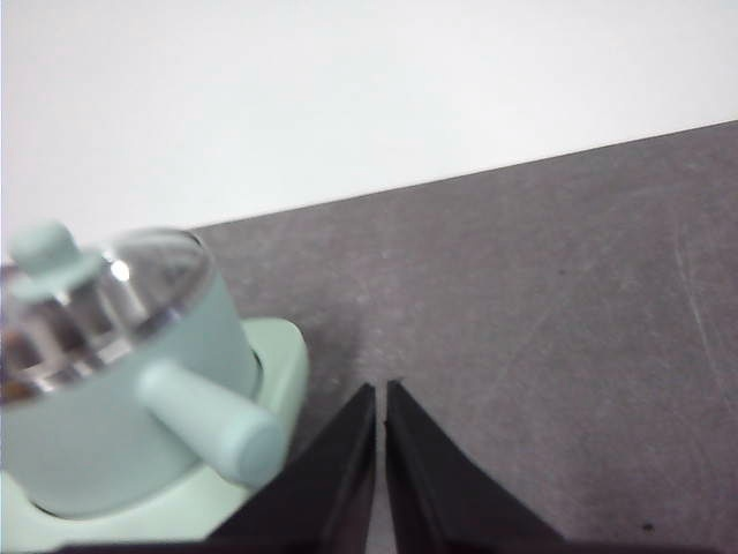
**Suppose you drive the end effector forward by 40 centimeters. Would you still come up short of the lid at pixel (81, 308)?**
Nope.

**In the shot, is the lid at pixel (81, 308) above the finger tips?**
Yep.

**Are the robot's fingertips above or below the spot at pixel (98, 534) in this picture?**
Above.

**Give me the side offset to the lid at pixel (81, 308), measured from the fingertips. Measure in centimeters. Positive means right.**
-16.3

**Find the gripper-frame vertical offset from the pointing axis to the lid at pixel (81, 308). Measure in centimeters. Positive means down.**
4.9

